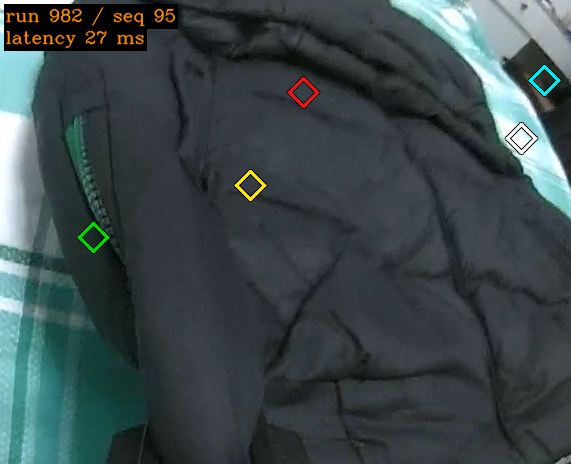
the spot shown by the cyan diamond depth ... 216.3 cm
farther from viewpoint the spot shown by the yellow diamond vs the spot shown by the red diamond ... The spot shown by the red diamond
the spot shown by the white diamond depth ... 74.5 cm
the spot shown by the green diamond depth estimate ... 14.9 cm
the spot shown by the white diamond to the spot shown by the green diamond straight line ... 80.8 cm
